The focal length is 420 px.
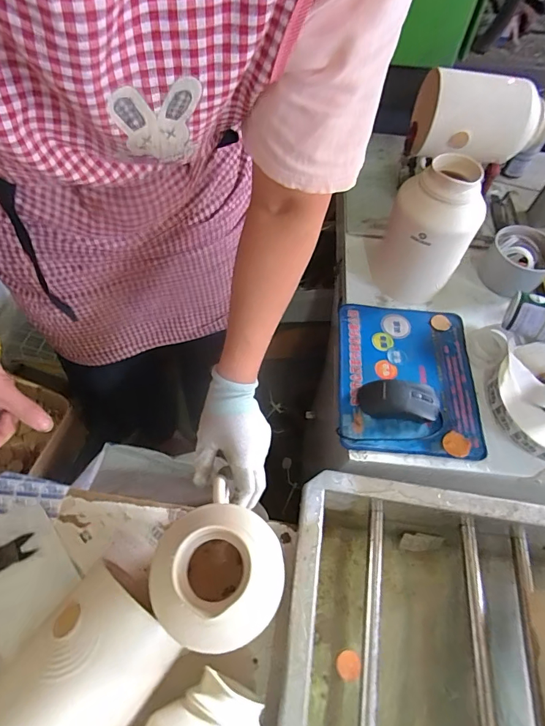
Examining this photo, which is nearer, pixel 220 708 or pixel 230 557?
pixel 220 708

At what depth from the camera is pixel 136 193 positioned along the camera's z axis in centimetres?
43.4

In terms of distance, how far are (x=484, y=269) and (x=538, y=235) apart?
0.341ft

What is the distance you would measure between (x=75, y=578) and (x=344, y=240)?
0.710 meters

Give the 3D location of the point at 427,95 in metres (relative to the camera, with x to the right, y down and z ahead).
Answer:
(0.269, -0.465, 0.724)

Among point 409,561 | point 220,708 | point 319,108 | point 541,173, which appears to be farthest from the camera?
point 541,173

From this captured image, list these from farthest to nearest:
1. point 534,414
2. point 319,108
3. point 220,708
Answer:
point 534,414 → point 220,708 → point 319,108

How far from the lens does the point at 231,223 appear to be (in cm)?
62.7

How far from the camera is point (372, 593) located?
21.03 inches

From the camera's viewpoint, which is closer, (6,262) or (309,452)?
(6,262)

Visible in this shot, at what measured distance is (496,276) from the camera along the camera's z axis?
2.436ft

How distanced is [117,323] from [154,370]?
466mm

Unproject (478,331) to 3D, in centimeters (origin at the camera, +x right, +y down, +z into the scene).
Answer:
(34.9, -5.3, 70.5)

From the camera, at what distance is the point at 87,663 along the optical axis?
390 mm

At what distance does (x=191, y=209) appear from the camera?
56.0 centimetres

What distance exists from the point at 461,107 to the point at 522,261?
0.283m

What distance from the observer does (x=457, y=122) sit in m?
0.719

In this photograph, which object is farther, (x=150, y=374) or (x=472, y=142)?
(x=150, y=374)

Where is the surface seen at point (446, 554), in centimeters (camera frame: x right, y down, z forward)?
(27.3, 30.1, 65.4)

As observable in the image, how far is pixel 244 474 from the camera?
1.566 feet

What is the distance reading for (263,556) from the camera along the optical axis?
430 mm

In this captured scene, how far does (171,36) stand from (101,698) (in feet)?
1.713

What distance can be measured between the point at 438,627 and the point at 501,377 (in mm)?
387
